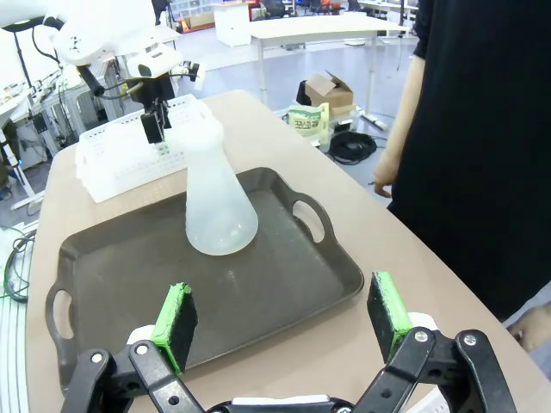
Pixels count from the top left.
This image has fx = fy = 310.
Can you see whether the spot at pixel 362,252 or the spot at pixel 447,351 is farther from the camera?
When the spot at pixel 362,252 and the spot at pixel 447,351 are compared by camera distance, the farther is the spot at pixel 362,252.

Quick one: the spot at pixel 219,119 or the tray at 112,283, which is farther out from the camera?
In this photo, of the tray at 112,283 and the spot at pixel 219,119, the more distant one is the spot at pixel 219,119.

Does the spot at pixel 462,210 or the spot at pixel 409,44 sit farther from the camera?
Comparing the spot at pixel 409,44 and the spot at pixel 462,210, the more distant object is the spot at pixel 409,44.

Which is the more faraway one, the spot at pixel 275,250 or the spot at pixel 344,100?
Measured from the camera, the farther of the spot at pixel 275,250 and the spot at pixel 344,100 is the spot at pixel 344,100.

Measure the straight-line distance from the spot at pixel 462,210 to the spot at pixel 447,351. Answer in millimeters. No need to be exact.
A straight line from the spot at pixel 462,210 to the spot at pixel 447,351 would be 388 millimeters long.

